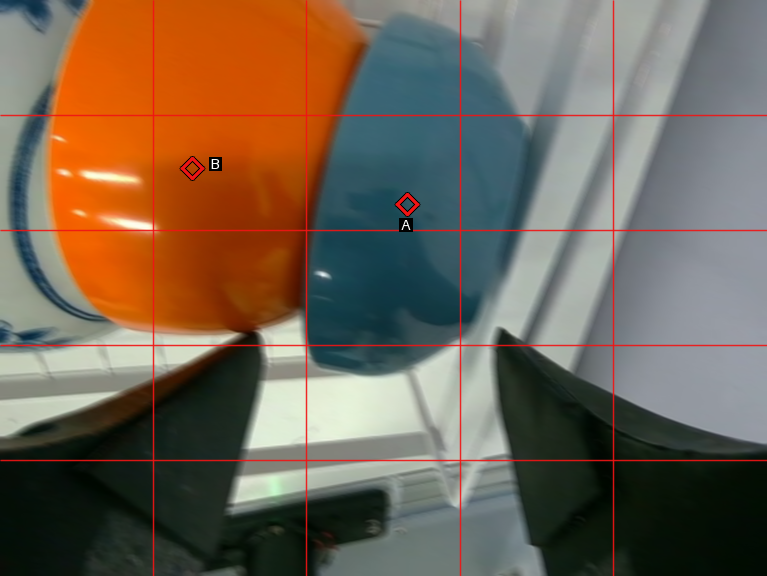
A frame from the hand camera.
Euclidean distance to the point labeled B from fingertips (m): 0.078
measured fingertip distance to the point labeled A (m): 0.061
